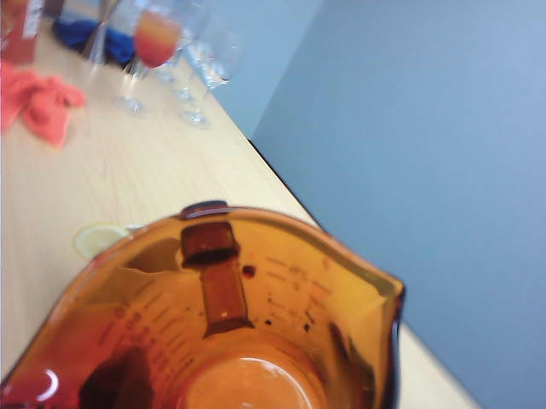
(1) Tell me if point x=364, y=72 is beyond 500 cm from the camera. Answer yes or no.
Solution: No
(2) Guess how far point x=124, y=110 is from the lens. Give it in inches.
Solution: It's roughly 29.8 in from the lens.
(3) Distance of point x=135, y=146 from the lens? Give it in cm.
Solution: Point x=135, y=146 sits about 67.4 cm away.
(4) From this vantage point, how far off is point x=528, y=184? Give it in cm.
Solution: Somewhere near 137.4 cm.
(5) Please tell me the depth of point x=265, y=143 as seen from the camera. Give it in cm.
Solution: That's 266.3 cm.
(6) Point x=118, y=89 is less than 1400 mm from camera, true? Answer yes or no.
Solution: Yes
